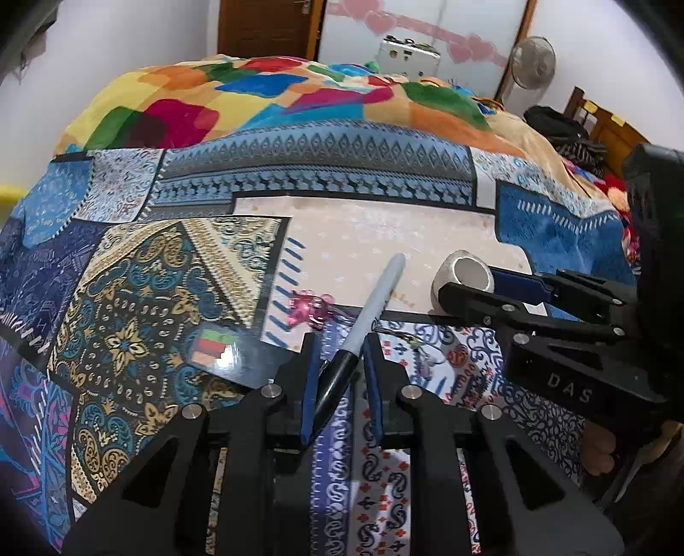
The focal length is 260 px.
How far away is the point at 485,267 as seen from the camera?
0.495 ft

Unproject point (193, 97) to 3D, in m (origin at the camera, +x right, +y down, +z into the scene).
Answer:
(-0.240, -0.287, 0.299)

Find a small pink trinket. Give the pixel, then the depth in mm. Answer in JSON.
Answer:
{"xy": [309, 306], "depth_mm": 146}

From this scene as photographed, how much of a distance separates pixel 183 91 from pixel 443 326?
19.34 inches

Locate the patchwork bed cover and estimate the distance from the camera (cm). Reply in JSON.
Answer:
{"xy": [141, 324], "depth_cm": 12.5}

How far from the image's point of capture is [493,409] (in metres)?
0.063

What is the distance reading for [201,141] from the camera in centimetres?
28.1

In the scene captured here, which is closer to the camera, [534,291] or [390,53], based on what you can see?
[534,291]

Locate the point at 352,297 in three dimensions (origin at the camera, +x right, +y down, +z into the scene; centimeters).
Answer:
(0.6, 1.3, 15.4)

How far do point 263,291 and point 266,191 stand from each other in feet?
0.496

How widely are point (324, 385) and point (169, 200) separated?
293 millimetres

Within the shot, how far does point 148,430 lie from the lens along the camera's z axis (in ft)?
0.296

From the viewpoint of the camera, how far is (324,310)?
14.6 cm

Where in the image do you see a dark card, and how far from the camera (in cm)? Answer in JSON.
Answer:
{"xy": [226, 355], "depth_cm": 11.3}

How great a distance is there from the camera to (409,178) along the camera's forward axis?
0.260 metres

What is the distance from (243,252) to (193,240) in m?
0.043

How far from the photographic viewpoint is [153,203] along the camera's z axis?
260mm

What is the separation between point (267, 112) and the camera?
291 millimetres

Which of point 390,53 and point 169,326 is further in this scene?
point 390,53

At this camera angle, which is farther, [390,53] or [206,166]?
[390,53]
